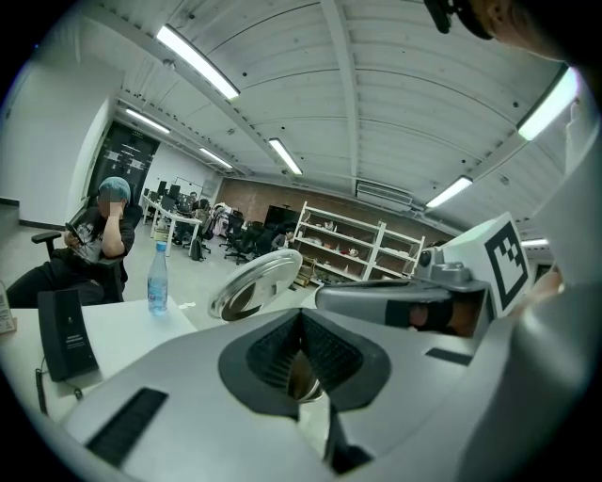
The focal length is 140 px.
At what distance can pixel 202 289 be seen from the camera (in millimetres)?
1718

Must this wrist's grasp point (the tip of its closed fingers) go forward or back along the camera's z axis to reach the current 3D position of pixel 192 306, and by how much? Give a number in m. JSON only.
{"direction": "forward", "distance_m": 1.225}

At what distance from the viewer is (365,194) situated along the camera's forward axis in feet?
10.45

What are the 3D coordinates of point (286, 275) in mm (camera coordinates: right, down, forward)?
(-17, 46, 180)

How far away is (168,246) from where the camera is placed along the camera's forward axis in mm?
2008

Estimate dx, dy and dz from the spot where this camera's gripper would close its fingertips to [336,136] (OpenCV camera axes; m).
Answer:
(0.606, -1.792, 1.939)

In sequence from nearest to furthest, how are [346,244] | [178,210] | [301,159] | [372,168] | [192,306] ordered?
[192,306], [178,210], [372,168], [301,159], [346,244]

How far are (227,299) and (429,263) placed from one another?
0.656 feet

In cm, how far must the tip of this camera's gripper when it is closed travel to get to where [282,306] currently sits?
226.1

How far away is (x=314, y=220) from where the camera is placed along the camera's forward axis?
3.98 m

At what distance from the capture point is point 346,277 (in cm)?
348.6

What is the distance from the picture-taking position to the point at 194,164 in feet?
13.02

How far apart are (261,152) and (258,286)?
4110 millimetres

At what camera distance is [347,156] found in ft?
8.18

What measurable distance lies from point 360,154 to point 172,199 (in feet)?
11.94

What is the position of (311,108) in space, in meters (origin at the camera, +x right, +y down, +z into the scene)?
(0.171, -1.871, 1.593)

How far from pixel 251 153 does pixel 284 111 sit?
2192mm

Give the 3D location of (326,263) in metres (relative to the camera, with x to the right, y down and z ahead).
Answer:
(0.694, 0.590, 3.581)

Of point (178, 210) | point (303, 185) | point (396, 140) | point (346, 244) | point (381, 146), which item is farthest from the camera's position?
point (303, 185)

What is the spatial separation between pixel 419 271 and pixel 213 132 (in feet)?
14.45

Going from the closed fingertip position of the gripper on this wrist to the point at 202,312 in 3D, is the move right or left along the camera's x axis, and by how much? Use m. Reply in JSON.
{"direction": "left", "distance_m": 1.112}

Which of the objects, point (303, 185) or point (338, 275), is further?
point (303, 185)

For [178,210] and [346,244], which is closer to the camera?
[178,210]

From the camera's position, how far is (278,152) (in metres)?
2.42

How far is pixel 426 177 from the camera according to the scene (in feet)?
6.56

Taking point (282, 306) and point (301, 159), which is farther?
point (301, 159)

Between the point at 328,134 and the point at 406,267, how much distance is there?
3.50 metres
